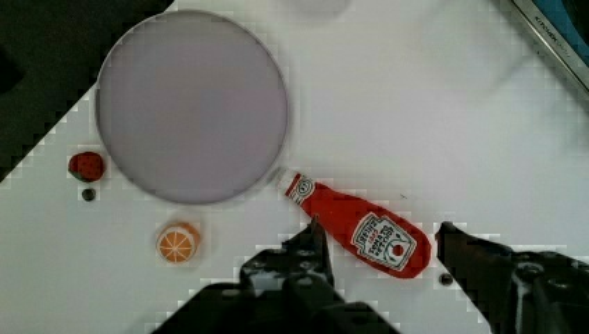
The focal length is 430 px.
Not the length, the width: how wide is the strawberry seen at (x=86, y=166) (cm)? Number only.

4.3

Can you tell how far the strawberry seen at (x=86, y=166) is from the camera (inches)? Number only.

21.4

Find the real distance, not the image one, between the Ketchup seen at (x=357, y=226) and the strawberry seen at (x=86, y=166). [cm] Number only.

34.7

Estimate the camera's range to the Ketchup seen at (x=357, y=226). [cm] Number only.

51.4

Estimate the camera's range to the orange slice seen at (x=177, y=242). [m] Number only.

0.535

